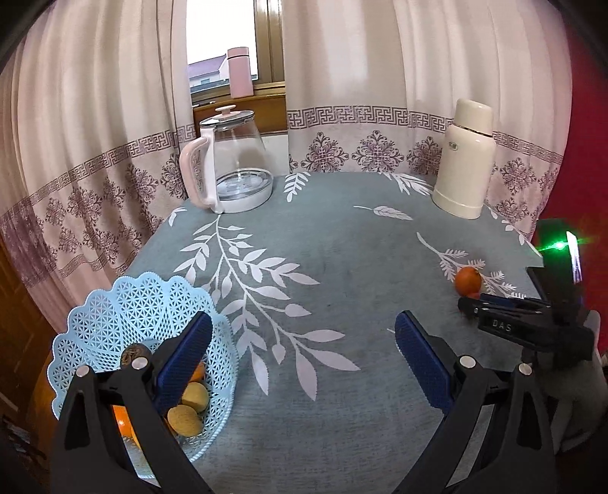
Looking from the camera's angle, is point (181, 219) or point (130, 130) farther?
point (130, 130)

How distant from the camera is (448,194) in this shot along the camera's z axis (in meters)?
0.41

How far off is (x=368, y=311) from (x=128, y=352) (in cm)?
26.6

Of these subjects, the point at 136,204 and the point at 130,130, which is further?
the point at 136,204

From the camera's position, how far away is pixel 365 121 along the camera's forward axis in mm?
544

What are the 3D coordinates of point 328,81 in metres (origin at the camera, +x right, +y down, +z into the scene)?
(0.067, -0.422, 0.480)

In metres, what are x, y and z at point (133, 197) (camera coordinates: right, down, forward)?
(-0.541, -0.167, 0.597)

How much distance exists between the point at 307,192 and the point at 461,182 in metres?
0.33

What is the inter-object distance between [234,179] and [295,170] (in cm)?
19.8

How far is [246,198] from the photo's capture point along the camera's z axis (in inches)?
17.28

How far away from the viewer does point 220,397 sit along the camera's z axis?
151mm

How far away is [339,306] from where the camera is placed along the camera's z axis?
260mm

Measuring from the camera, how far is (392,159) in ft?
1.92

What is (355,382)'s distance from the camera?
0.612 feet

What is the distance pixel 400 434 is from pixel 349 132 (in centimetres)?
63.8

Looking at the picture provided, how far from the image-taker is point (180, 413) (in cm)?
12.6

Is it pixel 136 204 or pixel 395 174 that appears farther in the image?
pixel 136 204

